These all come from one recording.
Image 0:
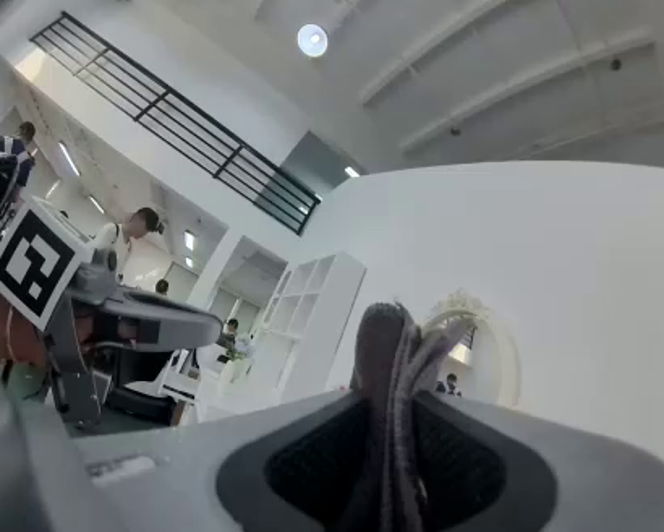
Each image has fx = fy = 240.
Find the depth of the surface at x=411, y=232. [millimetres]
Roughly 1558 millimeters
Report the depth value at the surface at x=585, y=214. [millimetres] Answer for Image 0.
Roughly 629 millimeters
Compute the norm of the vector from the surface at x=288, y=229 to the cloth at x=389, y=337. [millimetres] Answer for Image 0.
Roughly 3873 millimeters
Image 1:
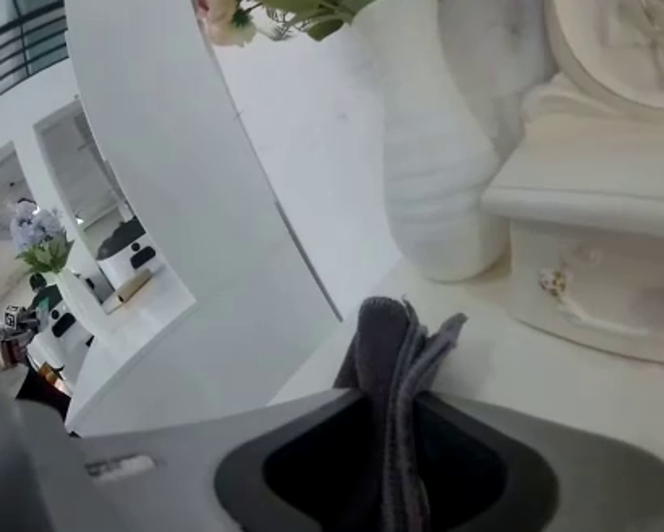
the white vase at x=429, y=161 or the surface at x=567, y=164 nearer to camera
The surface at x=567, y=164
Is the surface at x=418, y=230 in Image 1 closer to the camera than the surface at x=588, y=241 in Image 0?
Yes
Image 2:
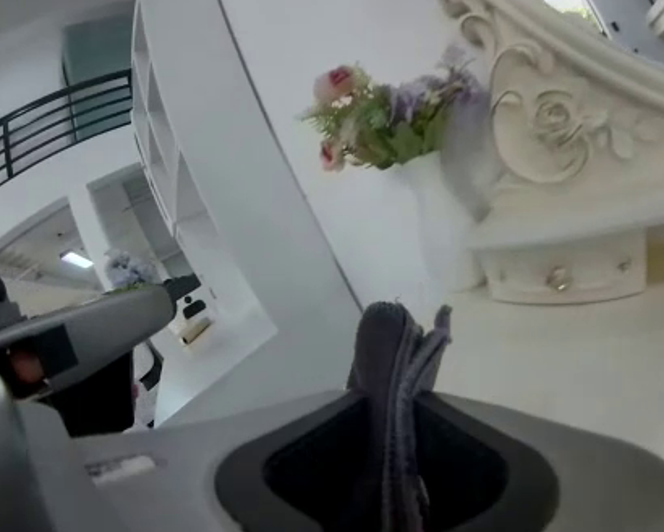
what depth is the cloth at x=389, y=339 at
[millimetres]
Roughly 105 millimeters
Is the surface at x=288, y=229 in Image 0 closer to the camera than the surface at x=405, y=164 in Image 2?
No
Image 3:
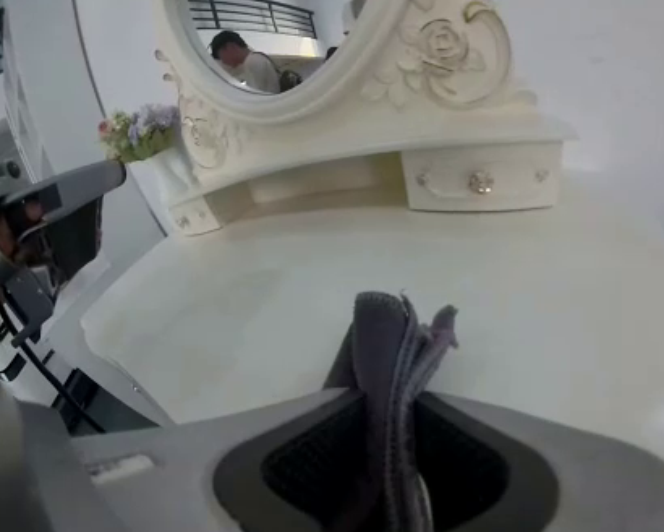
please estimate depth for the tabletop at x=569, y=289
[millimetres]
Roughly 124 millimeters
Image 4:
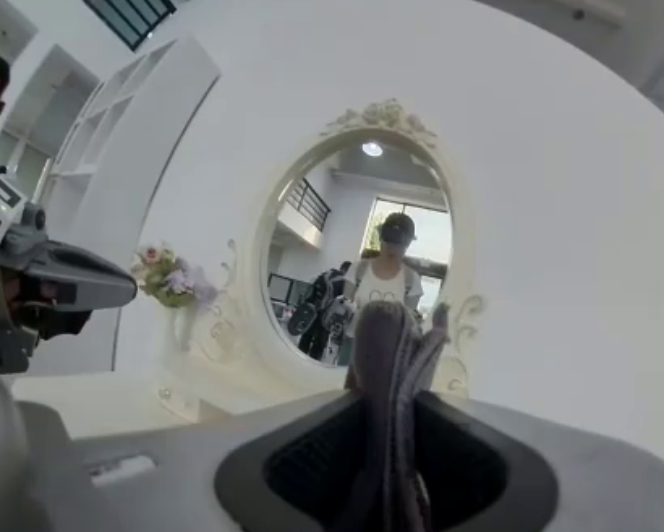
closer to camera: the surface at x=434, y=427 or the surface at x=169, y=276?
The surface at x=434, y=427
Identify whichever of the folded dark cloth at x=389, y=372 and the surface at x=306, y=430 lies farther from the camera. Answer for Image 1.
The folded dark cloth at x=389, y=372
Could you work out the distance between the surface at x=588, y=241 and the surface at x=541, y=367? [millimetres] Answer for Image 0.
Roughly 516 millimeters
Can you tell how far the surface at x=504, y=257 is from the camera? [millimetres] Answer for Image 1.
Roughly 167 millimeters
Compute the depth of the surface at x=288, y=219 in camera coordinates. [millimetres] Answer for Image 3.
Roughly 402 millimeters
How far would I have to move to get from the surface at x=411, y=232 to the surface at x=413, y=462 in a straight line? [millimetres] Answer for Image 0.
Roughly 1591 millimeters
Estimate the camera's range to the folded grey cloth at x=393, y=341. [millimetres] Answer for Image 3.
Roughly 103 millimeters
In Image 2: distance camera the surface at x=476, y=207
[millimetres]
Roughly 324 millimeters
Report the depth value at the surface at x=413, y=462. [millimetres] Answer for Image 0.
Roughly 80 millimeters
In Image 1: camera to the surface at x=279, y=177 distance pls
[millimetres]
Roughly 483 millimeters
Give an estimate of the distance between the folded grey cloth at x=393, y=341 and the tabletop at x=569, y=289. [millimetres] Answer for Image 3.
Roughly 147 millimeters
